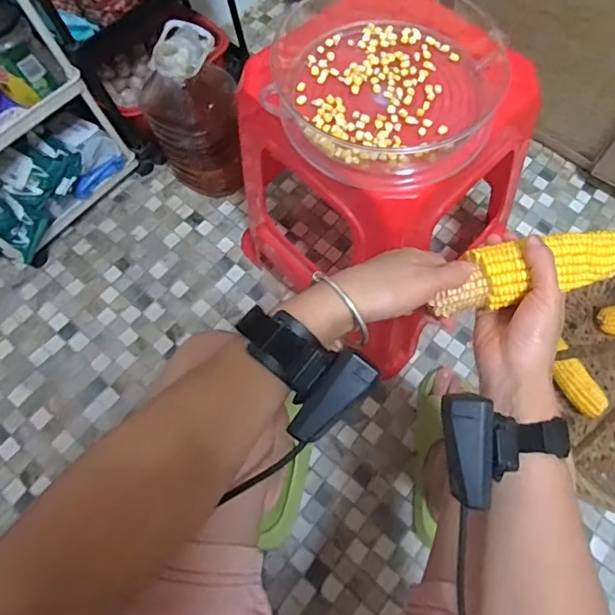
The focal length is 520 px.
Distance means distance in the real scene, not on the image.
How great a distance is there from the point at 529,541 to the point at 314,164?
40.9 cm

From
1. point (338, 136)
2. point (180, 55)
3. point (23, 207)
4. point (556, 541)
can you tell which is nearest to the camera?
point (556, 541)

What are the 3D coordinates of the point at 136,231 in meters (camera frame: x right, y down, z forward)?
(-0.328, -0.163, 1.086)

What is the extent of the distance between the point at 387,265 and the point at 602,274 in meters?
0.191

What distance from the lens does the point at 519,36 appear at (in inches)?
34.62

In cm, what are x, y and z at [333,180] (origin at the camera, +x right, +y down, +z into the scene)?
(3.1, -14.8, 57.9)

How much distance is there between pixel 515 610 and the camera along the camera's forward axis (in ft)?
1.142

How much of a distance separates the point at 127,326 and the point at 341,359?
736 mm

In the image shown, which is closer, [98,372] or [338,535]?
[338,535]

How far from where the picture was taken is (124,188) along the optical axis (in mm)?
1119

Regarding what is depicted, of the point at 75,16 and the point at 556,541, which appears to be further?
the point at 75,16

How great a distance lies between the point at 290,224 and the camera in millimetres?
1062

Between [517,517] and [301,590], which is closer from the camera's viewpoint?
[517,517]

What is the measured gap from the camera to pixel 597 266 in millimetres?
412

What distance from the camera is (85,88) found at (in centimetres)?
88.2

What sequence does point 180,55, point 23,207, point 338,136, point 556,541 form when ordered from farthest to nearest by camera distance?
point 23,207 > point 180,55 > point 338,136 > point 556,541

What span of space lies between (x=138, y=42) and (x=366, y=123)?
72.8 cm

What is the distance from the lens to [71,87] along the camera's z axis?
34.04 inches

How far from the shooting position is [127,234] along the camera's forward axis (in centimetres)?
108.5

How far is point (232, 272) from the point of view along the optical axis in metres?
1.051

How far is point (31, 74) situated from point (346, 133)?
0.544 m

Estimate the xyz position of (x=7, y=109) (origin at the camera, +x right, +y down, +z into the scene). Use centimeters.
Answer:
(-47.3, -32.6, 87.8)

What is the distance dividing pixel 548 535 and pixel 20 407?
89.5cm
